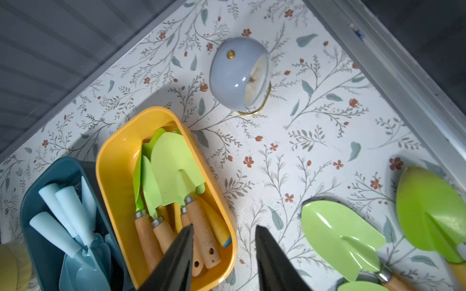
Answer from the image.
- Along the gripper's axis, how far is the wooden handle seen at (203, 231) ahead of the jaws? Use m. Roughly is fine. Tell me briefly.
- About 0.08 m along the axis.
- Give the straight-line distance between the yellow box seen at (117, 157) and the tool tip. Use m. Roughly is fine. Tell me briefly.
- Estimated at 0.26 m.
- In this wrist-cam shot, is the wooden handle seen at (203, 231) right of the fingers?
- No
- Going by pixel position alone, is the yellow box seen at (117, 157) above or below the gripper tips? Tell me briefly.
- The yellow box seen at (117, 157) appears above the gripper tips in the picture.
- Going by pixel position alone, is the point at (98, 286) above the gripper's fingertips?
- No.
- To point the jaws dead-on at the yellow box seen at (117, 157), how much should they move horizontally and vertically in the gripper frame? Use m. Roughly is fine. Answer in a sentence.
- It's 0.19 m left and 0.06 m down in the gripper's frame.
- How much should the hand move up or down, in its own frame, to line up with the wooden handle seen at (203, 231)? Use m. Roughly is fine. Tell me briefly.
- You'd move 0.11 m down.
